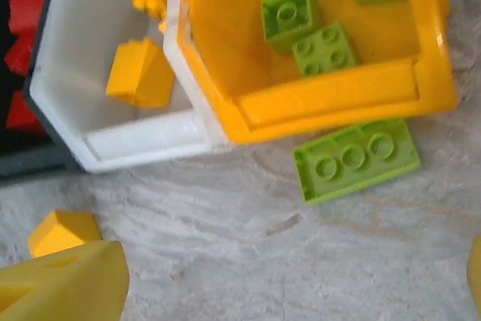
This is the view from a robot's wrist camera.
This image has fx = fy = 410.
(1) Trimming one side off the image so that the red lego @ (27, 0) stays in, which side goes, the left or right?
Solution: right
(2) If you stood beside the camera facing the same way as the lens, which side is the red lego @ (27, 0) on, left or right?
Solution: left
